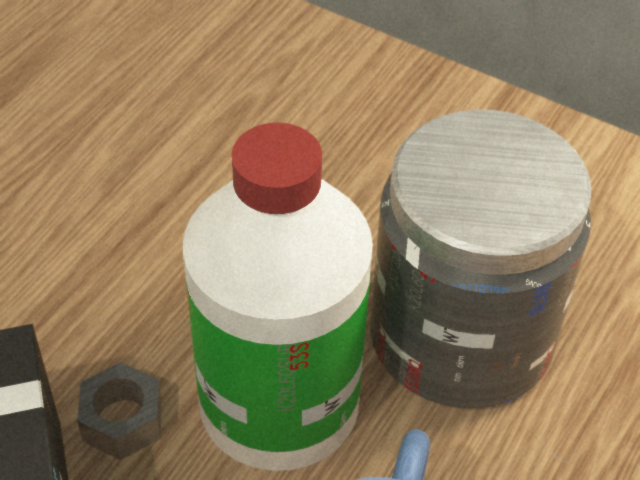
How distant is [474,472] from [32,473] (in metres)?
0.183

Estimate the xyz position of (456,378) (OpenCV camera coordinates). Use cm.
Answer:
(5.6, 5.6, 48.5)

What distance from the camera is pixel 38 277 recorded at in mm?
548

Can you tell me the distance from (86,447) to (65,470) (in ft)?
0.065

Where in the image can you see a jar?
(477, 256)

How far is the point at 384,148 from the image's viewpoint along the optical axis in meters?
0.606

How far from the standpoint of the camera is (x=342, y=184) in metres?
0.590

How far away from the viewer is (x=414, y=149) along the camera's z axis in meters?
0.459

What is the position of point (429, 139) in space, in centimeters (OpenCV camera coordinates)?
(4.3, -3.9, 46.3)

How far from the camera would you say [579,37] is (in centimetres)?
72.1

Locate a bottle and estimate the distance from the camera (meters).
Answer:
[278,303], 0.405 meters

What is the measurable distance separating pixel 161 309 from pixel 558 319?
0.583 feet

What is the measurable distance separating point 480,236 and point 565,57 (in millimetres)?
339

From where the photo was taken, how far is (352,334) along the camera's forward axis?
0.438m

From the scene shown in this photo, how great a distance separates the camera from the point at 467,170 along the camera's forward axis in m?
0.452

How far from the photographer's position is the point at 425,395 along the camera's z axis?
50.1 centimetres

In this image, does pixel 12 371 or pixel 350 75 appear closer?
pixel 12 371

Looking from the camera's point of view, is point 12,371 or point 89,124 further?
point 89,124

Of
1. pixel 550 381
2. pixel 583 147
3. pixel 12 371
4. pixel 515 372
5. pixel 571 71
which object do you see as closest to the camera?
pixel 12 371
